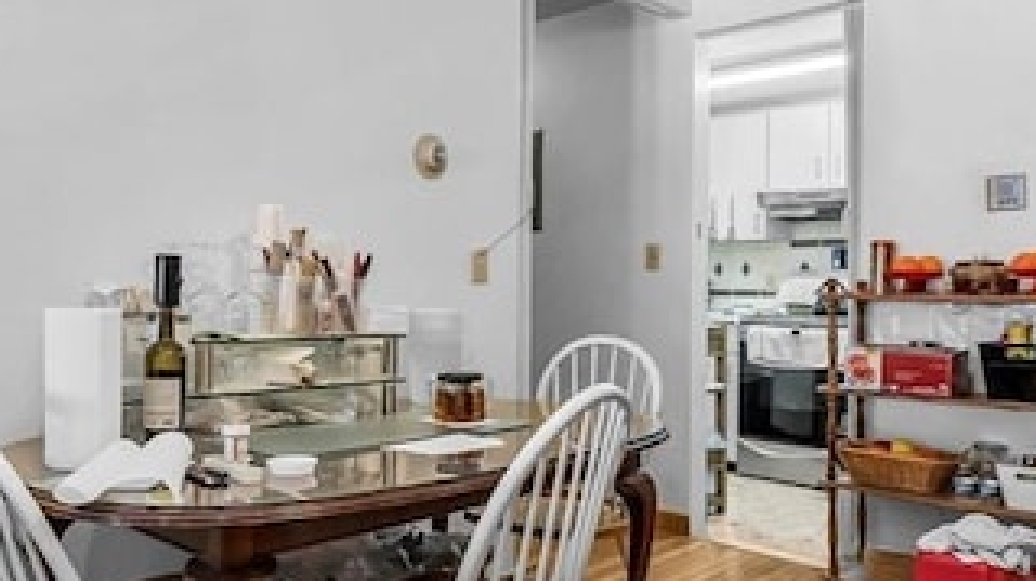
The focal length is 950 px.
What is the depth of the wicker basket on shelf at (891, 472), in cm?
318.8
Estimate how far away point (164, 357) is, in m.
1.824
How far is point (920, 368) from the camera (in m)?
3.221
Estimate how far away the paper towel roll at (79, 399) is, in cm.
170.2
